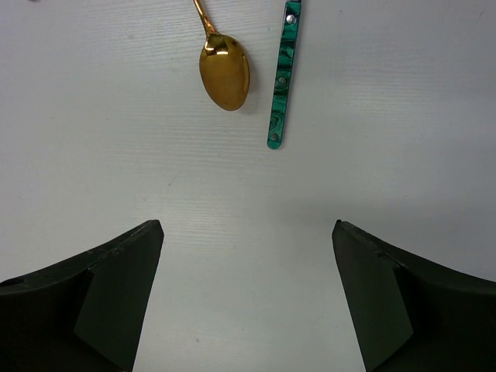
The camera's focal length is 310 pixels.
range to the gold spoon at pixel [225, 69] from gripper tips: 147 mm
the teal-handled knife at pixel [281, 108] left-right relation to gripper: right
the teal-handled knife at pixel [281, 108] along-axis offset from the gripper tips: 133 mm
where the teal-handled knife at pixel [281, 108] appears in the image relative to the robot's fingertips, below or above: above
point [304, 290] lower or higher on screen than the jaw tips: lower
